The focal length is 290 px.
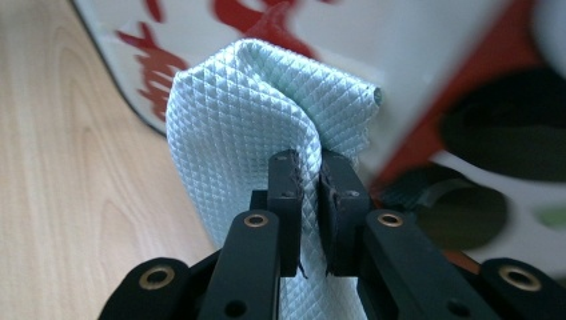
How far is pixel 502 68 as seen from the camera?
0.177ft

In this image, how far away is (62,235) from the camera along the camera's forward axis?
16.4 centimetres

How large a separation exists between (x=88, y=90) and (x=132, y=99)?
7.4 centimetres

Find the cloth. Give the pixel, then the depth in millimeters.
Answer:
[255, 112], 93 millimeters

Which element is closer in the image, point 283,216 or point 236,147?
point 283,216

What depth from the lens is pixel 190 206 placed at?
15.8cm

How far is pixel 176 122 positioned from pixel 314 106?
46 mm

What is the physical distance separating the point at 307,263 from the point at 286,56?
0.212 feet

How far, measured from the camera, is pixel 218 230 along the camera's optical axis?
0.125 m

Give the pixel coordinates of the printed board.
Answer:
(429, 55)

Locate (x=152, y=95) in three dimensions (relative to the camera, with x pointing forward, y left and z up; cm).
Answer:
(14.6, 6.5, 3.3)

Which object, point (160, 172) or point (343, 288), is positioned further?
point (160, 172)

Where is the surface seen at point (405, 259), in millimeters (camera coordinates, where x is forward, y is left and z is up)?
(58, -25, -20)

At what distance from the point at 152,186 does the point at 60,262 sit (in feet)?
0.207

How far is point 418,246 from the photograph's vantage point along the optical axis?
0.061 metres

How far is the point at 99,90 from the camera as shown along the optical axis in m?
0.205

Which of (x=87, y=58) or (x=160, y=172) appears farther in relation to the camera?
(x=87, y=58)

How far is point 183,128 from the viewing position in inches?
3.89

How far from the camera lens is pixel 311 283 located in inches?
3.56
